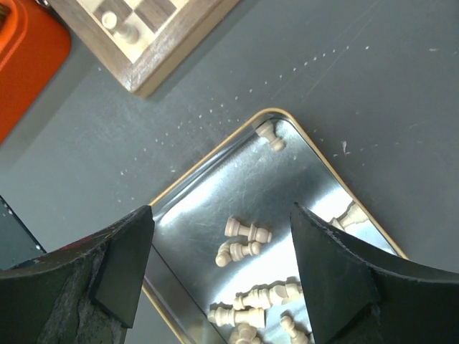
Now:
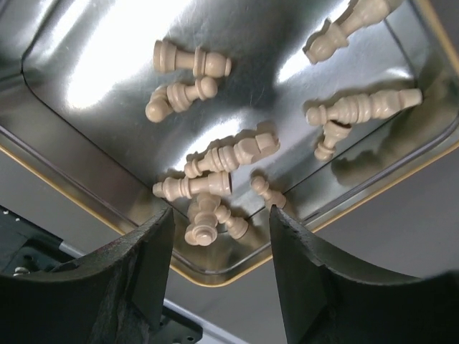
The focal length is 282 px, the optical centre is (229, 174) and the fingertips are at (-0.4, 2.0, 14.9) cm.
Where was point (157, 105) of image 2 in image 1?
[223, 256]
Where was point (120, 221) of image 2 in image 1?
[184, 336]
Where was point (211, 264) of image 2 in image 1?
out of view
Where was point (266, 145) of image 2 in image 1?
[292, 292]
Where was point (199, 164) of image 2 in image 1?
[244, 300]
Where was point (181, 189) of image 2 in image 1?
[228, 318]
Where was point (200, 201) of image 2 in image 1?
[241, 330]
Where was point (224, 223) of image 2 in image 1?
out of view
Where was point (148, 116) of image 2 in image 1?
[217, 262]
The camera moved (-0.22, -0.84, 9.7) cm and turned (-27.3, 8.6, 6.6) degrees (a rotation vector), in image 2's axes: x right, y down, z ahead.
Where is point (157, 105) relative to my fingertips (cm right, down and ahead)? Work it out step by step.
Match in image 1: (223, 256)
Lens distortion: small
Without the rotation = (223, 256) rotated by (27.3, -8.6, -6.6) degrees = (182, 122)
Parallax in x = 182 - 157 = 25 px
Pixels from centre = 182 - 229 = -47 px
Depth = (focal length · move right - pixels from centre · move ahead) / parallax = (282 · (-0.22) - (-47) · 9.7) / 25 = (-62.04 - (-455.9)) / 25 = 393.86 / 25 = 15.8 cm
Right of the camera = (x - centre x) · depth / focal length = (157 - 229) · 15.8 / 282 = -4.0 cm
Down from the camera = (y - centre y) · depth / focal length = (105 - 174) · 15.8 / 282 = -3.9 cm
From the fingertips = (right, down, depth) - fingertips = (-4.0, -3.9, 15.8) - (-0.4, 2.0, 14.9) = (-3.6, -5.9, 0.9) cm
Between the fingers? no
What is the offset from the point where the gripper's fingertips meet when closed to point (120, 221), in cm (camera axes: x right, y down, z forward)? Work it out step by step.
Match in image 1: (184, 336)
Lens distortion: small
Without the rotation = (184, 336) rotated by (27.3, -8.6, -6.6) degrees = (158, 195)
Parallax in x = 158 - 120 = 38 px
Pixels from centre = 158 - 229 = -71 px
Depth = (focal length · move right - pixels from centre · move ahead) / parallax = (282 · (-0.22) - (-71) · 9.7) / 38 = (-62.04 - (-688.7)) / 38 = 626.66 / 38 = 16.5 cm
Right of the camera = (x - centre x) · depth / focal length = (120 - 229) · 16.5 / 282 = -6.4 cm
Down from the camera = (y - centre y) · depth / focal length = (221 - 174) · 16.5 / 282 = 2.8 cm
From the fingertips = (right, down, depth) - fingertips = (-6.4, 2.8, 16.5) - (-0.4, 2.0, 14.9) = (-6.0, 0.8, 1.6) cm
Between the fingers? no
